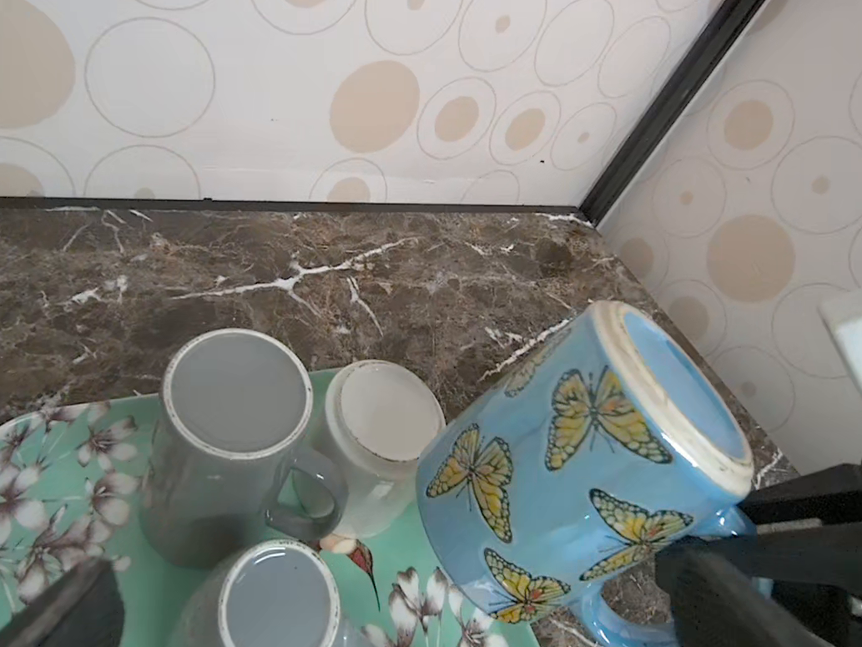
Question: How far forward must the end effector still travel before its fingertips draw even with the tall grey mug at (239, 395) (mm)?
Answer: 166 mm

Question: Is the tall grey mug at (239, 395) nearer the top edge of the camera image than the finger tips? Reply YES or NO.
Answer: YES

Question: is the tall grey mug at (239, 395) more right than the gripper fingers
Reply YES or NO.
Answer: NO

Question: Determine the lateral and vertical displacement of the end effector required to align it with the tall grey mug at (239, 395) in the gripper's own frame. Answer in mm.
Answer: 80 mm left, then 94 mm down

